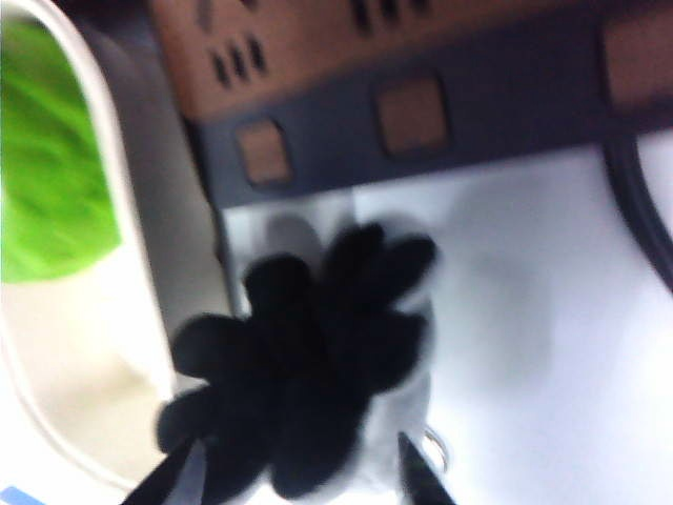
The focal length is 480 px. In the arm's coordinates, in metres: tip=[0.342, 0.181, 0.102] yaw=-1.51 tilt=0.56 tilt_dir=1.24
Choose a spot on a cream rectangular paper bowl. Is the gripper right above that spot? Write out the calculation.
Cream rectangular paper bowl: at (87, 358)
Spot straight below the gripper: (350, 383)
Error right in the image ≈ -0.163 m
Error up in the image ≈ -0.063 m (as if seen from straight overhead; perspective puts the point's pixel above the landing spot)
Image right, in the arm's axes = (cos(yaw), sin(yaw)) = (cos(-1.51), sin(-1.51)) = (0.061, -0.998)
Image up, in the arm's axes = (-sin(yaw), cos(yaw)) = (0.998, 0.061)
Move = error right × image right + error up × image up = -0.163 × (0.061, -0.998) + (-0.063) × (0.998, 0.061) = (-0.073, 0.159) m
New position = tip + move = (0.342, 0.181) + (-0.073, 0.159) = (0.269, 0.340) m
Distance to move = √((-0.073)² + 0.159²) = 0.175 m
Lined up (within 0.02 m)? 0.175 ≥ 0.02, so no
